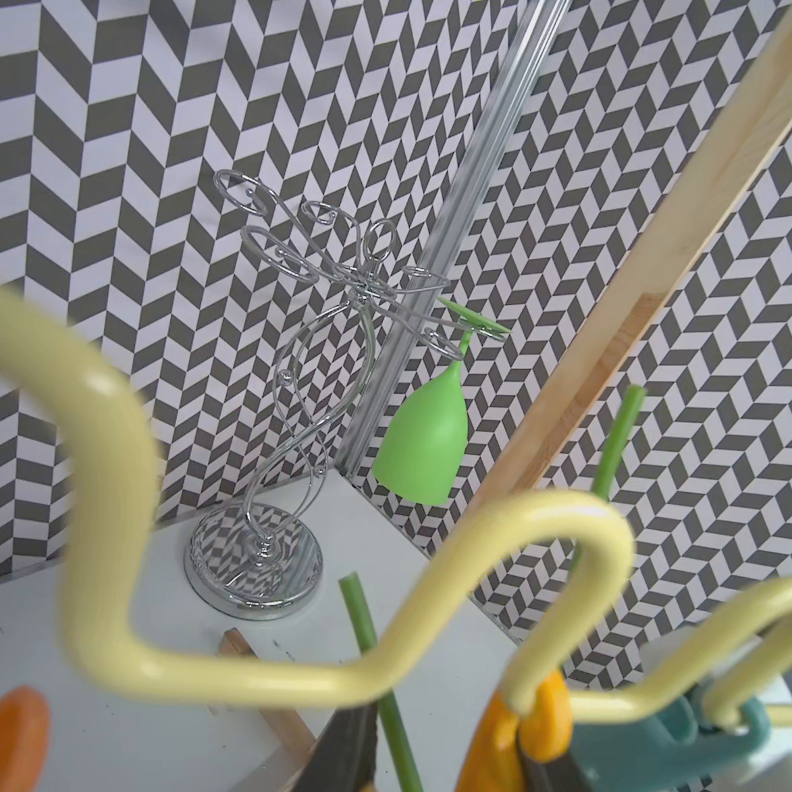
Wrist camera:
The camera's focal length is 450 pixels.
Q: lateral offset of the orange clothespin at (x=493, y=783) from the end effector's fingertips. In cm, please.

right: 1.2

